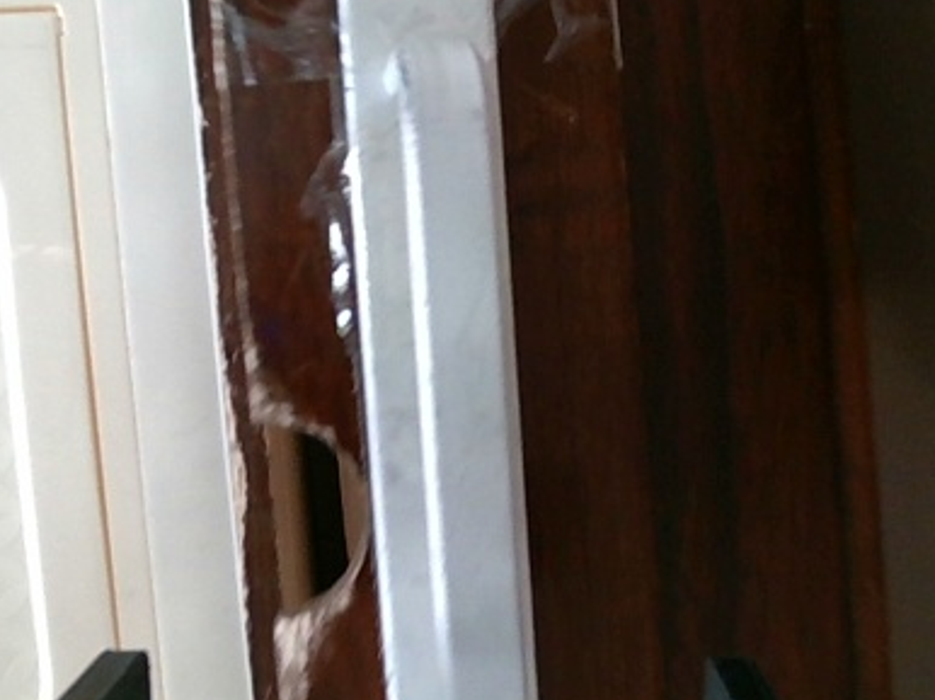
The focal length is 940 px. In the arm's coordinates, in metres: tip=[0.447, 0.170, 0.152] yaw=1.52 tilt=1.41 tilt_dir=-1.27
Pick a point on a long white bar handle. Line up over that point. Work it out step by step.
Long white bar handle: pixel (437, 429)
Where the gripper would land: (433, 620)
Error right in the picture ≈ -0.015 m
Error up in the picture ≈ 0.030 m
Picture right, in the arm's axes = (cos(yaw), sin(yaw)) = (cos(1.52), sin(1.52)) = (0.051, 0.999)
Picture up, in the arm's axes = (-sin(yaw), cos(yaw)) = (-0.999, 0.051)
Move = error right × picture right + error up × picture up = -0.015 × (0.051, 0.999) + 0.030 × (-0.999, 0.051) = (-0.031, -0.013) m
Goal = tip + move = (0.447, 0.170) + (-0.031, -0.013) = (0.416, 0.157) m
Distance to move = √((-0.031)² + (-0.013)²) = 0.034 m
Lined up before the move (within 0.02 m)? 0.034 ≥ 0.02, so no
